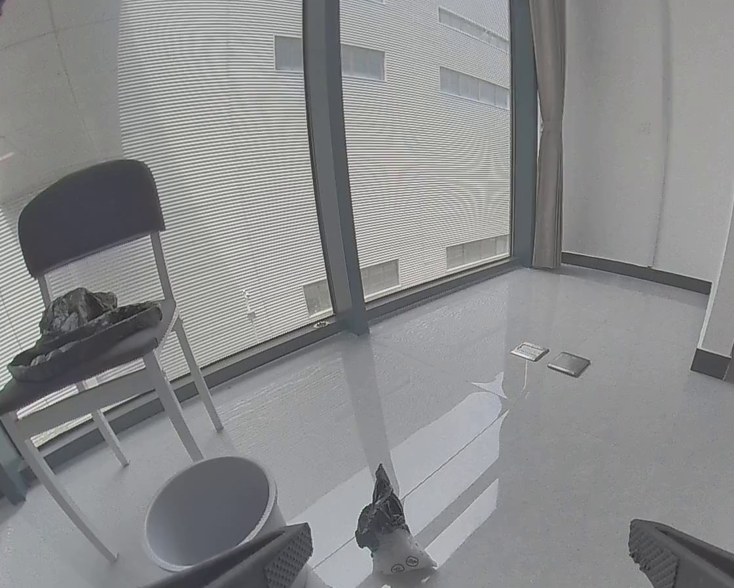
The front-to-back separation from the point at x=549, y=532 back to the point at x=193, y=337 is 81 cm.
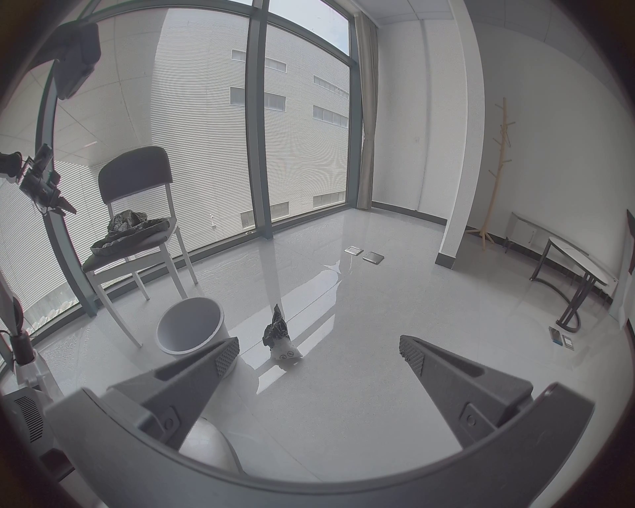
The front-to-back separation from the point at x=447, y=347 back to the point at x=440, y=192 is 132 cm.
